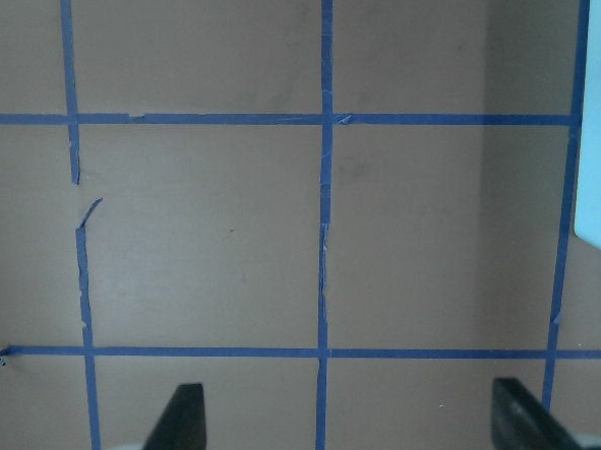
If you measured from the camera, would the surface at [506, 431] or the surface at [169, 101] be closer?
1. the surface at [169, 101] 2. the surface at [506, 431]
2.
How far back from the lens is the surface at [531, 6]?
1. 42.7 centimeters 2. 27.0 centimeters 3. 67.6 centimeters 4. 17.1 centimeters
1.
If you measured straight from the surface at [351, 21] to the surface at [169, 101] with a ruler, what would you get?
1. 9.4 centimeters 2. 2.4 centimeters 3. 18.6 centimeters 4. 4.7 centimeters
3.
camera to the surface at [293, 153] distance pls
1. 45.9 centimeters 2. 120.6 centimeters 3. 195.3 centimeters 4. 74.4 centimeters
1.
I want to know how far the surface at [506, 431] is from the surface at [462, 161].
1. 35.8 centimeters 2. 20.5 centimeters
1.
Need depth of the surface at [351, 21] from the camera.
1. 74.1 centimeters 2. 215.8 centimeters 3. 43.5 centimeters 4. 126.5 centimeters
3.
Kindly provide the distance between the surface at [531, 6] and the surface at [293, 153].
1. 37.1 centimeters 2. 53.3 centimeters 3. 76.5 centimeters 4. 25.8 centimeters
4.
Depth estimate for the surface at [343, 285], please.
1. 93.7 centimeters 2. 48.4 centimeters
2.
